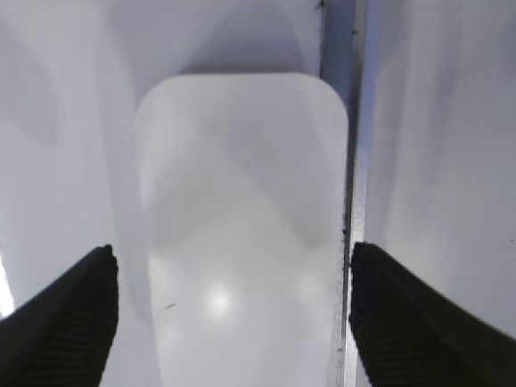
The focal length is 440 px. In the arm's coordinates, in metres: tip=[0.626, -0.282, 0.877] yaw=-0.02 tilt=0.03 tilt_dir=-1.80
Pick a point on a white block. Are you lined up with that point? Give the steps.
White block: at (240, 242)
Where the gripper would land: (232, 249)
Gap right in the picture: about 0.002 m
Gap up in the picture: about 0.002 m
Picture right, in the arm's axes = (cos(yaw), sin(yaw)) = (cos(-0.02), sin(-0.02)) = (1.000, -0.020)
Picture up, in the arm's axes = (-sin(yaw), cos(yaw)) = (0.020, 1.000)
Move = gap right * picture right + gap up * picture up = 0.002 * (1.000, -0.020) + 0.002 * (0.020, 1.000) = (0.002, 0.002) m
Goal = tip + move = (0.626, -0.282) + (0.002, 0.002) = (0.628, -0.280) m
Length of the move = sqrt(0.002^2 + 0.002^2) = 0.003 m
Lined up (within 0.02 m)? 0.003 < 0.02, so yes
